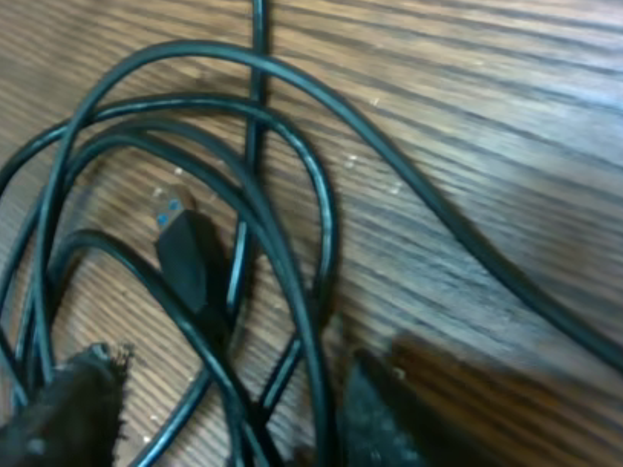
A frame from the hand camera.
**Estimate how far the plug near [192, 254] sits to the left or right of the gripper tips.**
left: 13 mm

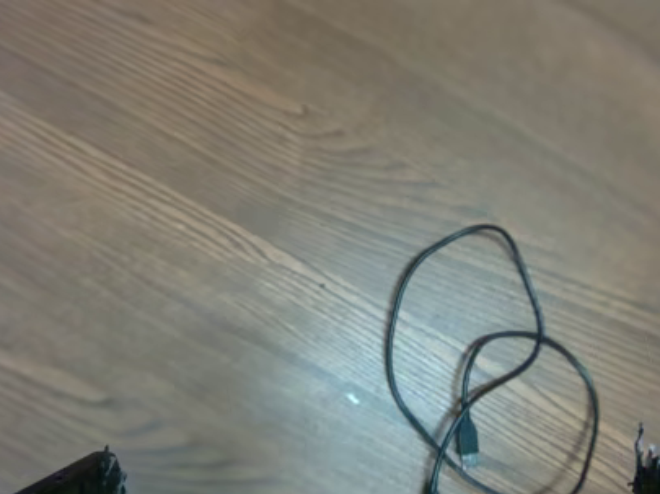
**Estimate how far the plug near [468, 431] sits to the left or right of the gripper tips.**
right: 69 mm

